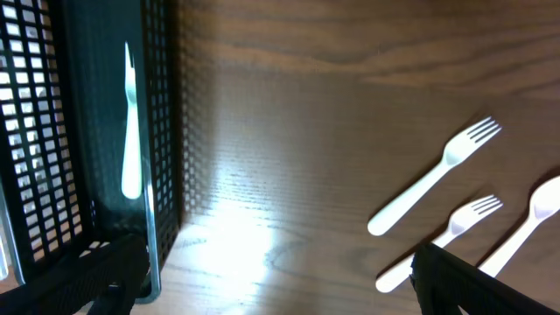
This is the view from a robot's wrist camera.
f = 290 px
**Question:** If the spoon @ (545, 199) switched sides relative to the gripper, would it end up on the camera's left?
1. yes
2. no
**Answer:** 1. yes

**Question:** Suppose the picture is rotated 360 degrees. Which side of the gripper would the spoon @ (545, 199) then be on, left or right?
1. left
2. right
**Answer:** 2. right

